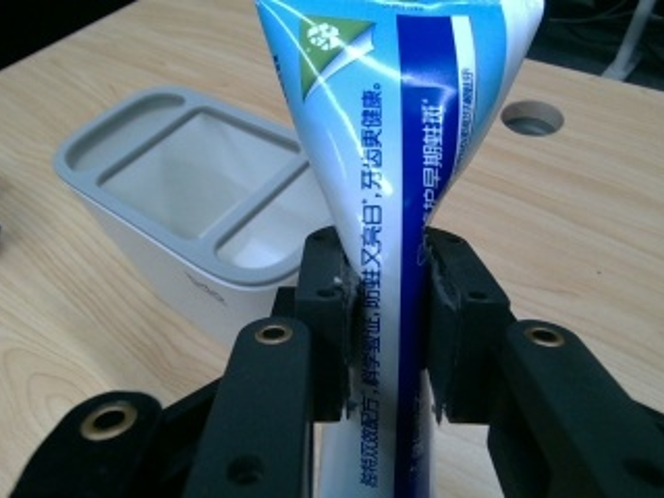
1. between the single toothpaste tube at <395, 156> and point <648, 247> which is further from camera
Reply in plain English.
Comparing the single toothpaste tube at <395, 156> with point <648, 247>, the object at greater depth is point <648, 247>.
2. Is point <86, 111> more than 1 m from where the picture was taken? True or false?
false
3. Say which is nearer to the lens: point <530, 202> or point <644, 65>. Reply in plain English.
In the comparison between point <530, 202> and point <644, 65>, the closer to the camera is point <530, 202>.
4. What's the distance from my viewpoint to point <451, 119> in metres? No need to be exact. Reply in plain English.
Measured from the camera, point <451, 119> is 0.08 m away.
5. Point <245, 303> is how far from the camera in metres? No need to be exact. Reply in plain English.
The depth of point <245, 303> is 0.17 m.
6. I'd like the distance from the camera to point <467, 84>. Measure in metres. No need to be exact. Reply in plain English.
Looking through the camera, point <467, 84> is about 0.08 m away.
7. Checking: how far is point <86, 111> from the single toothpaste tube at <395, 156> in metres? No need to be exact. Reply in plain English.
As the crow flies, point <86, 111> to the single toothpaste tube at <395, 156> is 0.46 m.
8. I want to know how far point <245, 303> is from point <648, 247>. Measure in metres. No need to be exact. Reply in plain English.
In the real scene, point <245, 303> and point <648, 247> are separated by 0.26 m, point to point.
